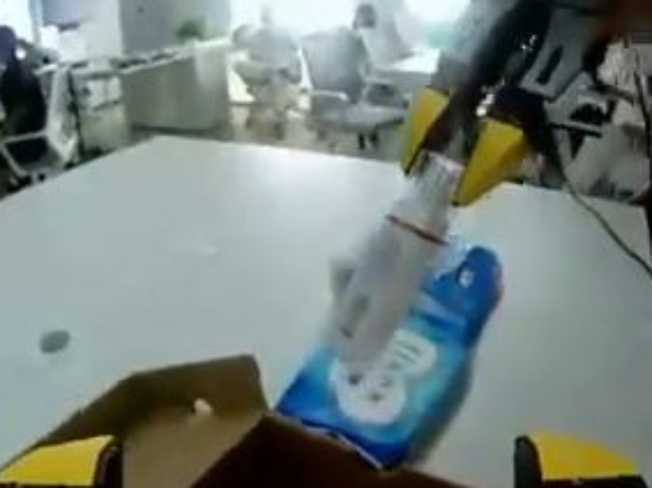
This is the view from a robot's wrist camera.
Would a 23mm slot accommodate the bottle widthwise? Answer yes or no. no
Check the length of the bottle. No need to be exact. about 125mm
What depth does the camera see the blue tissue pack at? No need to be exact. about 354mm
